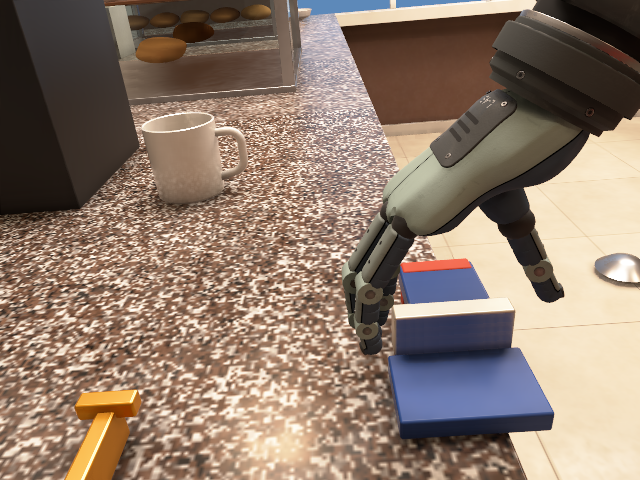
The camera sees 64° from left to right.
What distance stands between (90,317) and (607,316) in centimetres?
178.1

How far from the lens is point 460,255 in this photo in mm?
2199

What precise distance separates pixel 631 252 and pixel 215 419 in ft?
7.315

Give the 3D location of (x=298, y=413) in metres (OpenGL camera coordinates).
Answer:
(-0.014, -0.112, -0.334)

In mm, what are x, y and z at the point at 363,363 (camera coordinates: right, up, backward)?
(31, -89, -370)

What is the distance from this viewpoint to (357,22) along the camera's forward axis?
10.756 feet

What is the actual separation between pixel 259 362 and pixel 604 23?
0.968ft

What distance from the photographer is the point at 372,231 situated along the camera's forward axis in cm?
25.8

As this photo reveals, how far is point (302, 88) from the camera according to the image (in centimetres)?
122.4

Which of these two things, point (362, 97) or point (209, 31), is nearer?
point (362, 97)

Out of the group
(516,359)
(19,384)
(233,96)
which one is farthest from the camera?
(233,96)

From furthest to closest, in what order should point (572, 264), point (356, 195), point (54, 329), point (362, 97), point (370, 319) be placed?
point (572, 264) → point (362, 97) → point (356, 195) → point (54, 329) → point (370, 319)

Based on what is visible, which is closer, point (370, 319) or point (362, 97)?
point (370, 319)

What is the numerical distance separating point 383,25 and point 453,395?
3478 millimetres

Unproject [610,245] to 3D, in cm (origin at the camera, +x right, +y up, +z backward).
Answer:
(122.3, -2.3, -217.5)

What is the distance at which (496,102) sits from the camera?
223mm

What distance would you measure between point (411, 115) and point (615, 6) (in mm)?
3659

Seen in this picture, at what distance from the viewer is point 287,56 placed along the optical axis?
3.800 ft

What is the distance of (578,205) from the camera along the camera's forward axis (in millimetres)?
2529

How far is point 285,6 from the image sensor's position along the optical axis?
1.110m

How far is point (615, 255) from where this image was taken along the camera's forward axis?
6.509 ft

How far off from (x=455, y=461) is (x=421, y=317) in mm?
89

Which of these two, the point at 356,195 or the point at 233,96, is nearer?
the point at 356,195
